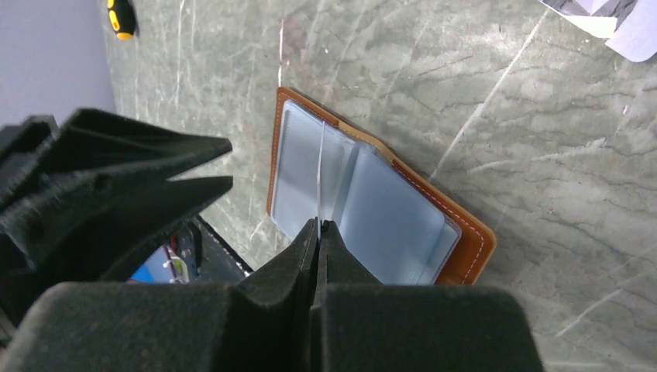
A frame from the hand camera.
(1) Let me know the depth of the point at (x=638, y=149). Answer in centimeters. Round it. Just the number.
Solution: 10
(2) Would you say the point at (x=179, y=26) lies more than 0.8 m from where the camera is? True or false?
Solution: False.
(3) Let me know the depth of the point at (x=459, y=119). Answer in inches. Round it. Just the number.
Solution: 5
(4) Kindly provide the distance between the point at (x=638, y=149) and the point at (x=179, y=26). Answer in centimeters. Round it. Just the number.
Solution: 35
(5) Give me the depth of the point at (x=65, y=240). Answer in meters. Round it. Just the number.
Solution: 0.16
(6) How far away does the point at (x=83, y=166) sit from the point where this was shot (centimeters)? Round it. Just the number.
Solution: 16
